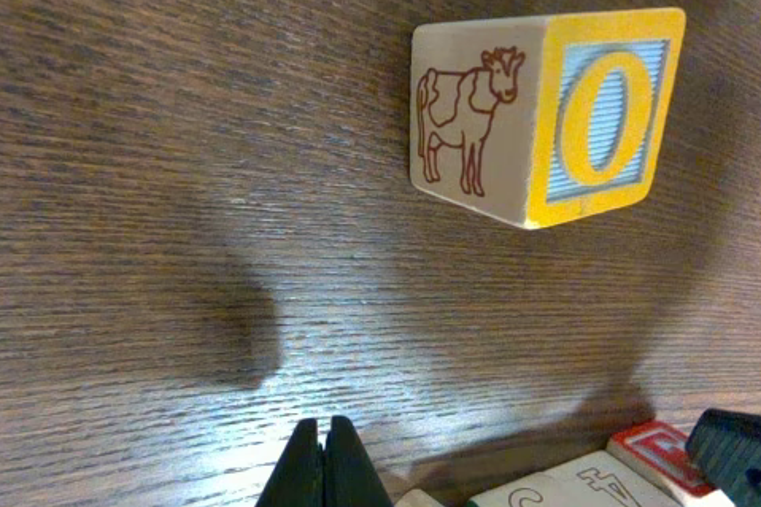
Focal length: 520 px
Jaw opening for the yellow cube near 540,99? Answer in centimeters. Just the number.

4.2

